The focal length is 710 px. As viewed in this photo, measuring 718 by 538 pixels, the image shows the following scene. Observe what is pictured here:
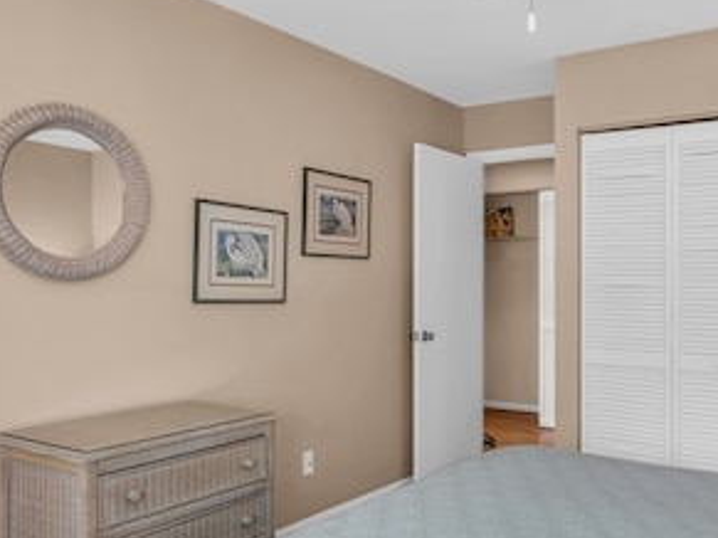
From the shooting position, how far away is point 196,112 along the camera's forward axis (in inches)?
122

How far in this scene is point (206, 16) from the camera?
3138 millimetres

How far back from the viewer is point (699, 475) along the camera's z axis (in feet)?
7.29

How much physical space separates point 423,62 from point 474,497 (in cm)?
264

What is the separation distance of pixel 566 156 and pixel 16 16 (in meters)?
2.58

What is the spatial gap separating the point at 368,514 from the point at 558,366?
6.94 feet

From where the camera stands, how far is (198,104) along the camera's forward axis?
310cm

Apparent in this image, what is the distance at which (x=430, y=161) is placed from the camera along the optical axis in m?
4.19

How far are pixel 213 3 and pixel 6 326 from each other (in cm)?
160

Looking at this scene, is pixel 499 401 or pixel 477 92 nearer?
pixel 477 92

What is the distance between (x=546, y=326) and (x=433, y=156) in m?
2.93

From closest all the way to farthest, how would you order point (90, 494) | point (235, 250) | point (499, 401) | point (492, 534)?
point (492, 534), point (90, 494), point (235, 250), point (499, 401)

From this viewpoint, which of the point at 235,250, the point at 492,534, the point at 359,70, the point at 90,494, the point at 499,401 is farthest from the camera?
the point at 499,401

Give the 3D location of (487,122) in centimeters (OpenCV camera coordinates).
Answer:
(89, -99, 476)

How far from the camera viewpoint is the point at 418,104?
174 inches

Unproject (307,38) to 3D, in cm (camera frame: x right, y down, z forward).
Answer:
(-24, -115, 359)

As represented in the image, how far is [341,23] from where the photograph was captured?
3369 millimetres

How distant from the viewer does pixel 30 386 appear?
253 cm

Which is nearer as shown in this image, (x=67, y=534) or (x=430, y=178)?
(x=67, y=534)

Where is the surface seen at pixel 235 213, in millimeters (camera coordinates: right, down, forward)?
(-532, -248, 3251)

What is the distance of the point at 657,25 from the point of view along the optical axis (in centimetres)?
325

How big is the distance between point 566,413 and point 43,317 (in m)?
2.52

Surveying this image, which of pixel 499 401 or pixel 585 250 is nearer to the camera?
pixel 585 250
